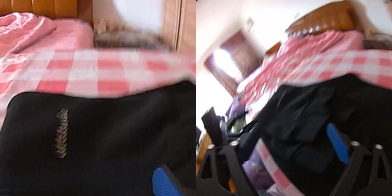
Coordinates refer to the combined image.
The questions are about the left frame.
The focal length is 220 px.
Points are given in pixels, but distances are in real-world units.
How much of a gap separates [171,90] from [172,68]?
16.4cm

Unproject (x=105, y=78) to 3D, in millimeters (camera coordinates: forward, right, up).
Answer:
(424, 16, 37)

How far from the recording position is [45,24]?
4.010 feet

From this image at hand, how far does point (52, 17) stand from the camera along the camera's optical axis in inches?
60.97

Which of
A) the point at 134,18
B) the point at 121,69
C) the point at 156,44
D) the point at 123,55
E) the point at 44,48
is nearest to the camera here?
the point at 121,69

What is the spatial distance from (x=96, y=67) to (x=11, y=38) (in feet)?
2.271

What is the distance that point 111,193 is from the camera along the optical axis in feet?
0.646

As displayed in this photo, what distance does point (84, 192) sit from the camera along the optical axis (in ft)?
0.641

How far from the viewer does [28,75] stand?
0.437m

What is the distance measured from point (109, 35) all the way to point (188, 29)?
595mm

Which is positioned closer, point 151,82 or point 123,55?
point 151,82

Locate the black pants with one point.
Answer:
[92, 146]

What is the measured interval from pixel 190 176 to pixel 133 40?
1379 mm

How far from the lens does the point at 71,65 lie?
1.580ft

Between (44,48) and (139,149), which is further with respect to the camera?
(44,48)

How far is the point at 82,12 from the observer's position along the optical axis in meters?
1.621

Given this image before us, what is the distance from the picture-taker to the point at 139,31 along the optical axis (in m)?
1.765

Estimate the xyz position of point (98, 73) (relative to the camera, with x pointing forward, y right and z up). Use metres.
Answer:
(0.445, 0.000, 0.051)
